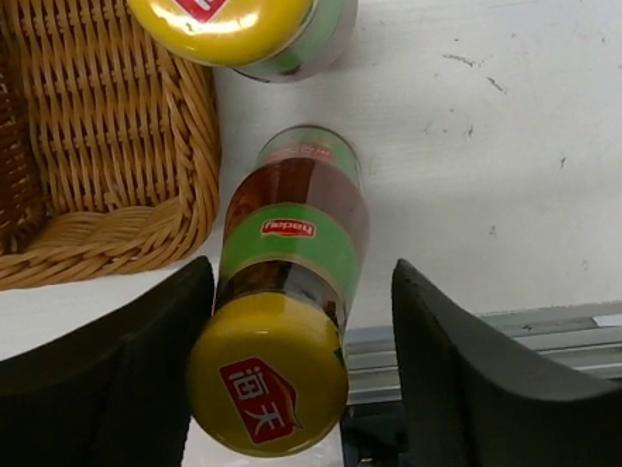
What's the distance to the point at column 85, row 343 from the camera position?
(A) 0.090m (B) 0.129m
A
Judging from the image, how far is the point at column 371, row 177 from the point at column 380, row 33?
(A) 0.072m (B) 0.110m (C) 0.168m
A
Estimate depth: the point at column 11, row 236.
(A) 0.256m (B) 0.118m
A
